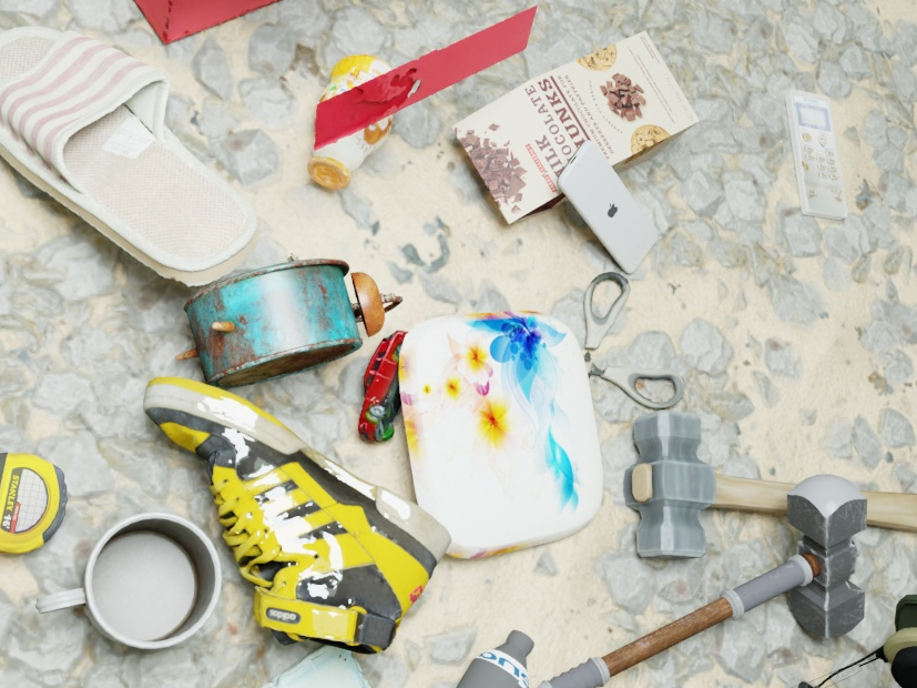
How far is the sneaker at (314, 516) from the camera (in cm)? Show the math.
Edges: (143, 399), (431, 578)
Actual size parallel to the image plane ≈ 23.0 cm
Apparent size = √((431 − 143)² + (578 − 399)²) = 339 px
Focal length ≈ 1020 px
Depth = focal length × actual size ÷ apparent size = 1020 × 23.0 ÷ 339 = 69.2 cm
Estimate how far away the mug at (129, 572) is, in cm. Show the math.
Edges: (38, 599), (219, 599)
Actual size parallel to the image plane ≈ 11.7 cm
Apparent size = 219 − 38 = 181 px
Depth = focal length × actual size ÷ apparent size = 1020 × 11.7 ÷ 181 = 65.9 cm
